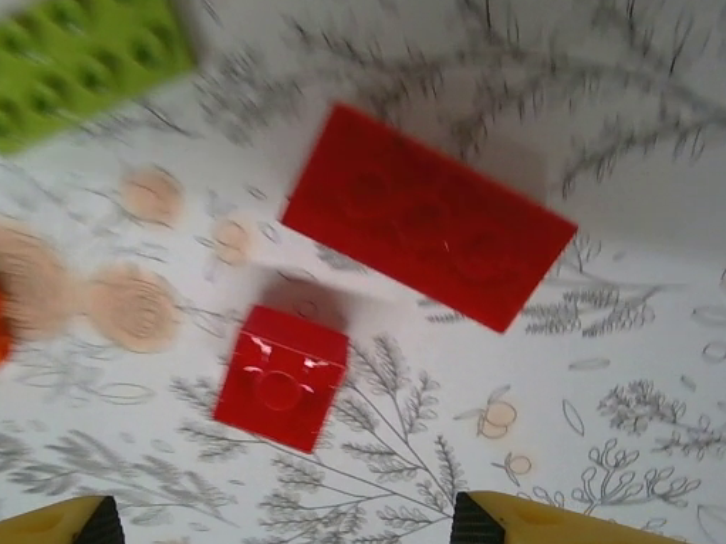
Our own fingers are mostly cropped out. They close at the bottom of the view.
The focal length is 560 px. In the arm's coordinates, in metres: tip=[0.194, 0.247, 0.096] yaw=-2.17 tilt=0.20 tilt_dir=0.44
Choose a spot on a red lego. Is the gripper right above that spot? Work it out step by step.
Red lego: at (380, 198)
Spot straight below the gripper: (323, 366)
Offset right in the image: about 0.014 m
Offset up in the image: about 0.045 m
Image right, in the arm's axes = (cos(yaw), sin(yaw)) = (cos(-2.17), sin(-2.17)) = (-0.564, -0.826)
Image up, in the arm's axes = (-sin(yaw), cos(yaw)) = (0.826, -0.564)
Move = offset right * image right + offset up * image up = 0.014 * (-0.564, -0.826) + 0.045 * (0.826, -0.564) = (0.029, -0.037) m
Target = tip + move = (0.194, 0.247) + (0.029, -0.037) = (0.223, 0.210) m
Length of the move = sqrt(0.029^2 + (-0.037)^2) = 0.047 m
Lined up (within 0.02 m)? 0.047 >= 0.02, so no
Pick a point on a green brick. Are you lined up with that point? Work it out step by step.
Green brick: at (101, 41)
Spot straight below the gripper: (323, 366)
Offset right in the image: about -0.057 m
Offset up in the image: about 0.083 m
Image right, in the arm's axes = (cos(yaw), sin(yaw)) = (cos(-2.17), sin(-2.17)) = (-0.564, -0.826)
Image up, in the arm's axes = (-sin(yaw), cos(yaw)) = (0.826, -0.564)
Move = offset right * image right + offset up * image up = -0.057 * (-0.564, -0.826) + 0.083 * (0.826, -0.564) = (0.101, 0.000) m
Target = tip + move = (0.194, 0.247) + (0.101, 0.000) = (0.295, 0.247) m
Length of the move = sqrt(0.101^2 + 0.000^2) = 0.101 m
Lined up (within 0.02 m)? 0.101 >= 0.02, so no
